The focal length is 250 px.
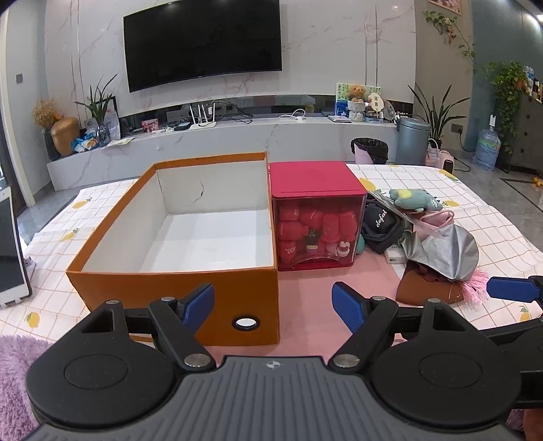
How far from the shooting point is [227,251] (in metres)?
0.392

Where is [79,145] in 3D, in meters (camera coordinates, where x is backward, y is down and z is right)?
(-1.580, -0.678, -1.598)

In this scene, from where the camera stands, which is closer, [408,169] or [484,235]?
[484,235]

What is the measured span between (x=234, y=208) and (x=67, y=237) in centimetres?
40.2

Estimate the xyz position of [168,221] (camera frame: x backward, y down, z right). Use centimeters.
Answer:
(-46.6, -1.2, -20.2)

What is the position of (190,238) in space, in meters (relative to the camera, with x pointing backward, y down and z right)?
(-0.422, 0.019, -0.140)

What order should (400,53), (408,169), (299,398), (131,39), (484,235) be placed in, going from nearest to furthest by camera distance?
(299,398), (484,235), (408,169), (131,39), (400,53)

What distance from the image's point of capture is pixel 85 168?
1642mm

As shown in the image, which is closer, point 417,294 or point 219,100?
point 417,294

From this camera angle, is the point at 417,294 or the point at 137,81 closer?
the point at 417,294

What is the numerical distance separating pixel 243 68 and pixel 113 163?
120.3 centimetres

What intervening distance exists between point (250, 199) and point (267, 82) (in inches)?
61.16

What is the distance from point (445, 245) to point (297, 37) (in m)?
1.779

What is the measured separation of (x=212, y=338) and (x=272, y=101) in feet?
6.014

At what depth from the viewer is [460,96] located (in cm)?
164.1

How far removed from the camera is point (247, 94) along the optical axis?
1695 millimetres

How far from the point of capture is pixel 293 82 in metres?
1.650

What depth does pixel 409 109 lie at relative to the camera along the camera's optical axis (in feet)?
5.756

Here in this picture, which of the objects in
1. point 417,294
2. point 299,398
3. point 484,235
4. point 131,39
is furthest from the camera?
point 131,39

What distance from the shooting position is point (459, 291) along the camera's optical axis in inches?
11.54

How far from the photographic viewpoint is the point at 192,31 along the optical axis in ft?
4.259

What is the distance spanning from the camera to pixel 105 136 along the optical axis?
1616mm

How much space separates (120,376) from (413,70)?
2.348 m
